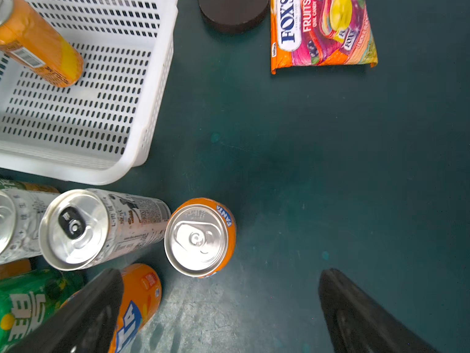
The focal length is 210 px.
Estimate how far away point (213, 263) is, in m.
0.18
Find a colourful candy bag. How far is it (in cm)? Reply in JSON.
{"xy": [322, 34], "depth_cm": 30.5}
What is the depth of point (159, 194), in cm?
30.5
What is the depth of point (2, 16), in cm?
23.9
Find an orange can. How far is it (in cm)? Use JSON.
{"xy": [10, 25], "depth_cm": 24.4}
